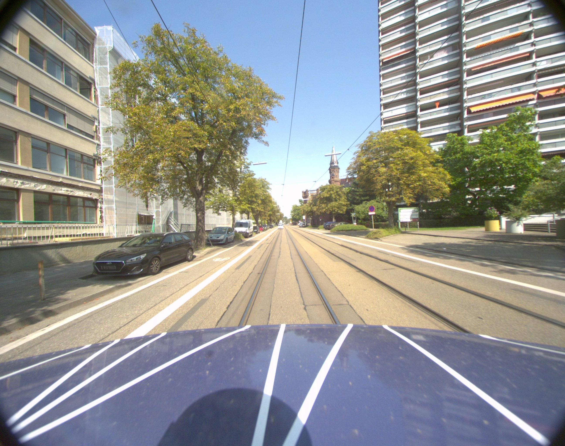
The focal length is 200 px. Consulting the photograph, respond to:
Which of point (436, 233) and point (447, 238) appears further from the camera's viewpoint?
point (436, 233)

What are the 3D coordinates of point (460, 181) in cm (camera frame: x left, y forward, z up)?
(-2009, 2250, 500)

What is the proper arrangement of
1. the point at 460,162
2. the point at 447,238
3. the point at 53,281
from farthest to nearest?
1. the point at 460,162
2. the point at 447,238
3. the point at 53,281

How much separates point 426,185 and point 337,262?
48.7 ft

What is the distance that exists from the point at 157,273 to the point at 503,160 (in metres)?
29.9

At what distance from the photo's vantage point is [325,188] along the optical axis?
151 ft

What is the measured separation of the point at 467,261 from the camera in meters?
7.83

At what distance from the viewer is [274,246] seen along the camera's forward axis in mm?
14507

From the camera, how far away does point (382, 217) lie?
117 feet

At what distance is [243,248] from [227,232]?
3.52m

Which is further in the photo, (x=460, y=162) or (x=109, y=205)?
(x=460, y=162)

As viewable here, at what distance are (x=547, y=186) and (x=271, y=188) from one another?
125ft

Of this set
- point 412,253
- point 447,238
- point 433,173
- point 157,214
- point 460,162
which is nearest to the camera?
point 412,253

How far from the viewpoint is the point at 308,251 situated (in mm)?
11345

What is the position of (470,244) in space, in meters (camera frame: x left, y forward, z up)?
(-11.23, 11.90, -1.12)

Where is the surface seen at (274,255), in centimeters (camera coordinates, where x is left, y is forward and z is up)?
(48, 1047, -161)

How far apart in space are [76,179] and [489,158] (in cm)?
3921

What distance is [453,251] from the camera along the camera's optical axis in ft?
32.7

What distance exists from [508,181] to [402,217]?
417 inches

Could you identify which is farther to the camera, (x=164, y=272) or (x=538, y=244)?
(x=538, y=244)

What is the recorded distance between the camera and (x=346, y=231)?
30706 millimetres

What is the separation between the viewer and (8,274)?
6.88 m

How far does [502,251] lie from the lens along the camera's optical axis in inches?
366
